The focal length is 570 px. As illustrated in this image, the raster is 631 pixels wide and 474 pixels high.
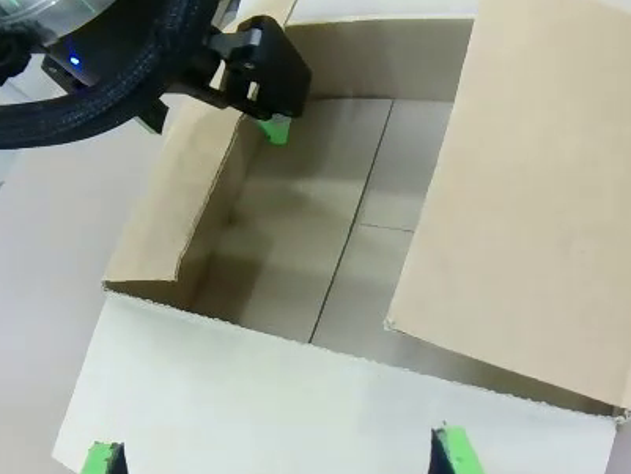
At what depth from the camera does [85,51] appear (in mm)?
211

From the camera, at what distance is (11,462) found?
49.4cm

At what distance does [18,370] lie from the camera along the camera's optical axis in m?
0.55

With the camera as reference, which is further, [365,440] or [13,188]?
[13,188]

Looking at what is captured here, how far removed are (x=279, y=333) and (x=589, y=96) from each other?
0.916ft

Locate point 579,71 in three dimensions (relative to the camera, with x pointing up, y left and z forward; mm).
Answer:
(95, -150, 292)

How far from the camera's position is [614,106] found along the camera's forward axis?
0.28m

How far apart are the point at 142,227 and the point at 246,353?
125 mm

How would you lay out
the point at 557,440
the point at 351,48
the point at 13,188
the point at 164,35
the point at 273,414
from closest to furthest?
the point at 164,35 → the point at 557,440 → the point at 273,414 → the point at 351,48 → the point at 13,188

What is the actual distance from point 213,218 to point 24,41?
30.6 cm

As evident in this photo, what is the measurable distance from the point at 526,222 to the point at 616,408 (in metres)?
0.10

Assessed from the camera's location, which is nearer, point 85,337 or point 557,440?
point 557,440

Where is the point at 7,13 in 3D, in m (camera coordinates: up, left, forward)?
(0.086, 0.111, 0.179)

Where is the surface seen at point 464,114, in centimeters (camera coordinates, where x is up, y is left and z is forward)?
(6.5, -8.0, 29.2)

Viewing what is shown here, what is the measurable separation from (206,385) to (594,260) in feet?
0.74

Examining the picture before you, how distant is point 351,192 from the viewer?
470 millimetres

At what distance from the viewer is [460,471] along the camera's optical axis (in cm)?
11.8

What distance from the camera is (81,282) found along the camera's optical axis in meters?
0.56

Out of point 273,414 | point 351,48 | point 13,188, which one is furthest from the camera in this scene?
point 13,188

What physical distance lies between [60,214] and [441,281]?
0.52 m

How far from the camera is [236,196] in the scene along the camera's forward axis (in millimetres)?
514

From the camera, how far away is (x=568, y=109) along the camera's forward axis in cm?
28.4
